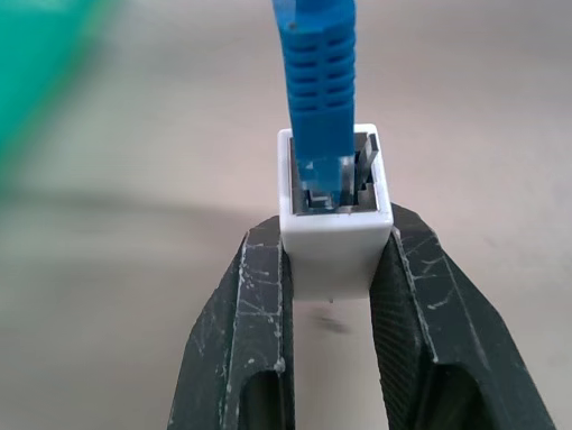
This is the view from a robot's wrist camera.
Input: What's the distance from my viewpoint to pixel 496,318? Reply in plain English.
Output: Pixel 496,318 appears at a camera distance of 0.063 meters.
Input: So is the white coupler near 337,256 further from the camera than 0.13 meters, would you say?
Output: no
Input: Is pixel 378,231 farther from the camera than pixel 570,239?
Output: no
Input: Distance from pixel 536,417 to the white coupler near 337,256? Reply in plain English.
Output: The 3D distance between the white coupler near 337,256 and pixel 536,417 comes to 0.039 meters.
Input: the depth at pixel 131,234? Reply in plain English.
Output: Pixel 131,234 appears at a camera distance of 0.111 meters.
Input: Where along the depth axis is pixel 432,392, counting from the camera? Reply in plain English.
Output: Relative to the camera, pixel 432,392 sits at a depth of 0.061 meters.
